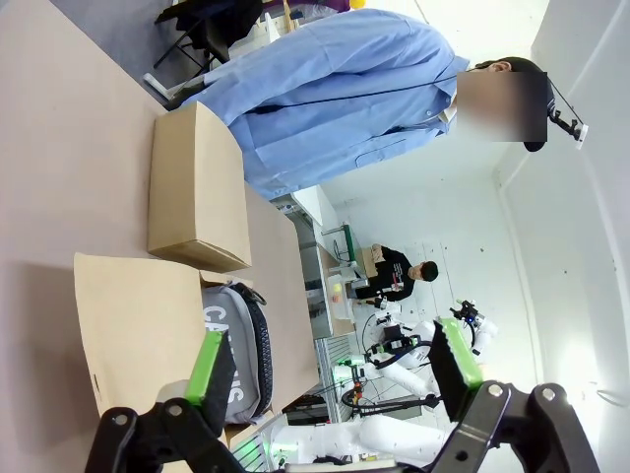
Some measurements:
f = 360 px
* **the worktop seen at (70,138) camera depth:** 0.35 metres
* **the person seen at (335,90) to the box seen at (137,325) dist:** 0.67 metres
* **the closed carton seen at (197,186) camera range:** 0.48 metres
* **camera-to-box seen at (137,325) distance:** 0.31 metres
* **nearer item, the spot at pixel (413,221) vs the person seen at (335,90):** The person seen at (335,90)
